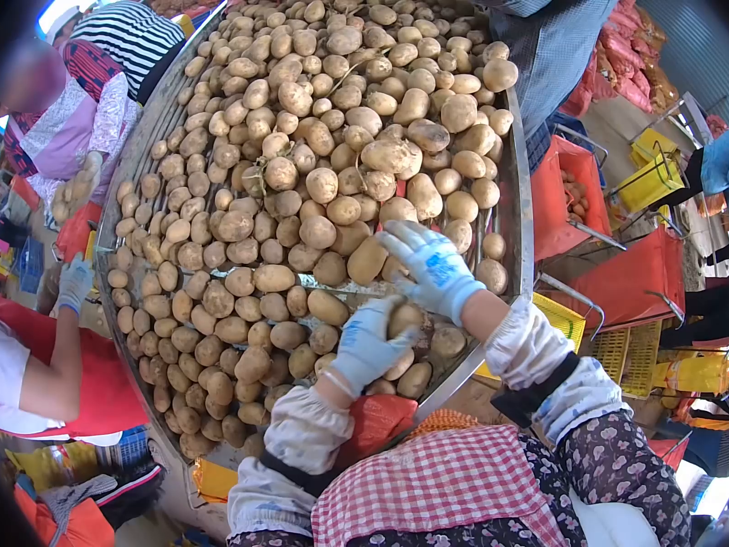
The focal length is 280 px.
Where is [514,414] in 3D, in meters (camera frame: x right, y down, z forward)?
(0.197, 0.187, 0.298)

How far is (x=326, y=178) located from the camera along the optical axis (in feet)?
1.348

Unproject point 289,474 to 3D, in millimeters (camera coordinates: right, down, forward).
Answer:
(-97, 245, 270)

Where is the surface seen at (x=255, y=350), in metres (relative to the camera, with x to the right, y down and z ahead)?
(-0.171, 0.119, 0.400)

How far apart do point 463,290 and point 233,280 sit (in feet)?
1.178

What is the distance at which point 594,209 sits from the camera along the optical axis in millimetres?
651

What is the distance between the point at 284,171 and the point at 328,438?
1.276ft

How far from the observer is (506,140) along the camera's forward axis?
480mm

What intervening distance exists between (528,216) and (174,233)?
2.131 feet

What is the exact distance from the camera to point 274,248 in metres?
0.457

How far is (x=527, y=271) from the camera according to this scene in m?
0.409

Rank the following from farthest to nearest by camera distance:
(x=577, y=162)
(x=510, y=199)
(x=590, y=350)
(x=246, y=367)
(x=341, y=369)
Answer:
(x=590, y=350), (x=577, y=162), (x=510, y=199), (x=246, y=367), (x=341, y=369)

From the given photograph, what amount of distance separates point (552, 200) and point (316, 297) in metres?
0.659

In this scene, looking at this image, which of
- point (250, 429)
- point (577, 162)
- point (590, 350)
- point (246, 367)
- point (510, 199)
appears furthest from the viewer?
point (590, 350)

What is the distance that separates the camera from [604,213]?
1.882 ft

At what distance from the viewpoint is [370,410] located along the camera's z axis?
0.357 meters

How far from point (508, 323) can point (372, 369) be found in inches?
7.03

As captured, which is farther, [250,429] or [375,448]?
[250,429]

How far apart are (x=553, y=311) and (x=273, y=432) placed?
1.970 feet

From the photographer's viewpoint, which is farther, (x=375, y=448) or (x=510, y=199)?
(x=510, y=199)

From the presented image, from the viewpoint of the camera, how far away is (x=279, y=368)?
0.431 metres

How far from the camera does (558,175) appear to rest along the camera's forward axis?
1.967 ft
